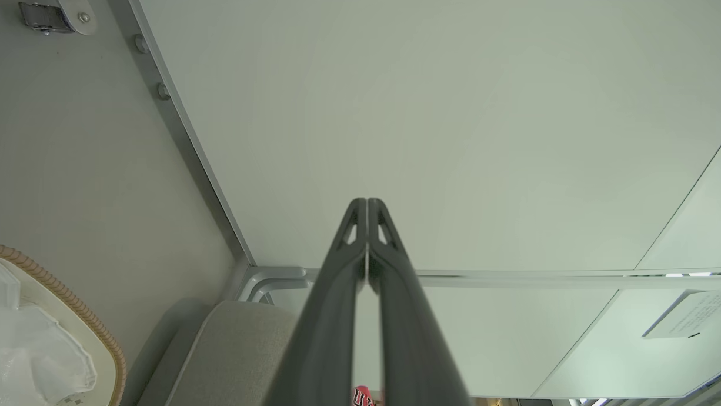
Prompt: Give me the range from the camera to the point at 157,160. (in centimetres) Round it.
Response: It's 61 centimeters away.

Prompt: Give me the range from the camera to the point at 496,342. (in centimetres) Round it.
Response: It's 105 centimeters away.

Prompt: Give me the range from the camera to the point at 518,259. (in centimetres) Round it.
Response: It's 78 centimeters away.

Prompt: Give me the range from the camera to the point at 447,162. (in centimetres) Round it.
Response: It's 61 centimeters away.

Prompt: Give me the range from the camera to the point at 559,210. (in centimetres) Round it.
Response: It's 66 centimeters away.

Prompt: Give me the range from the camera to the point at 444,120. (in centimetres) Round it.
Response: It's 55 centimeters away.

